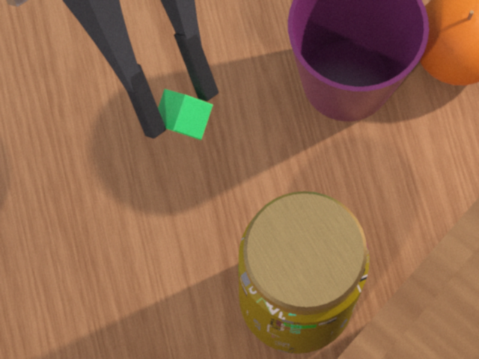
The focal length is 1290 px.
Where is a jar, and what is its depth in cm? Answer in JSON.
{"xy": [301, 271], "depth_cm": 70.9}
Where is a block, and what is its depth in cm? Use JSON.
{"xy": [184, 114], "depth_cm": 65.0}
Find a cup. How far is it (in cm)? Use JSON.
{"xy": [355, 51], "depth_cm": 88.2}
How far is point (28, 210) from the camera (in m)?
0.854
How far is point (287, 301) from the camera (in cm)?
70.4
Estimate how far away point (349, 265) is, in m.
0.710
